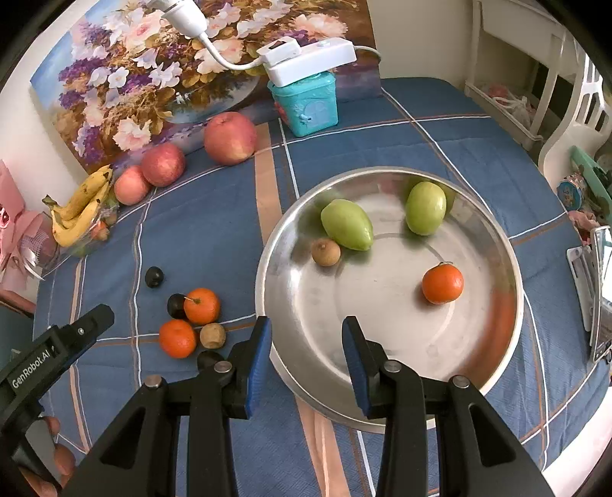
> Ignoring how they appear in the image, which is smaller: the brown fruit seen at 326,252 or the teal box seen at 305,104?
[a] the brown fruit [b] the teal box
a
> Image question: is the teal box seen at 305,104 up or down from the steel pan seen at 470,335?
[a] up [b] down
a
> With respect to the teal box seen at 305,104, what is the relative position of the orange seen at 177,335 along the camera's left/right, up/down and forward/back axes?
[a] 116 mm to the right, 263 mm down and 62 mm back [b] 116 mm to the left, 263 mm up and 62 mm back [c] 116 mm to the left, 263 mm down and 62 mm back [d] 116 mm to the right, 263 mm up and 62 mm back
c
> Along the horizontal axis of the image, is the orange seen at 177,335 left or right of the brown fruit seen at 326,252?
[a] left [b] right
a
> To be placed on the brown fruit seen at 326,252, does the teal box seen at 305,104 have to go down or up in the frame?
[a] down [b] up
a
> To get to the steel pan seen at 470,335 in this view, which way must the teal box seen at 305,104 slide, left or right?
[a] right [b] left
a
